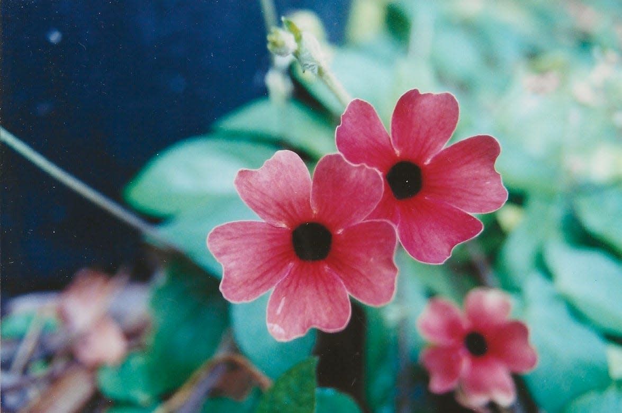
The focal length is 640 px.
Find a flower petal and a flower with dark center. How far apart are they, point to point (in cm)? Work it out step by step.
Flower petal: at (307, 302), depth ≈ 12.3 cm
Flower with dark center: at (306, 244), depth ≈ 13.0 cm
Gap in the image plane ≈ 1.1 cm
Depth gap = 13.0 − 12.3 = 0.7 cm
Total distance = √(gap in the image plane² + depth gap²) = √(1.1² + 0.7²) = 1.3 cm
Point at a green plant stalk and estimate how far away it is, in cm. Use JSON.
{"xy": [334, 85], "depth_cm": 13.4}
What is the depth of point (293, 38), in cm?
12.4
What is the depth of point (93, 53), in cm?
18.3
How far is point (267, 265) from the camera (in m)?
0.125
